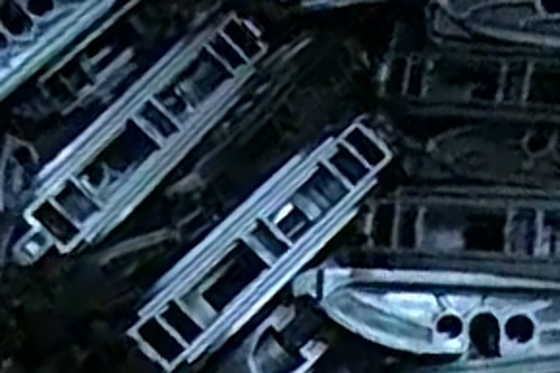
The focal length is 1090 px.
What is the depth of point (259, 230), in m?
0.245
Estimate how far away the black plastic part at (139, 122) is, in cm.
25.7
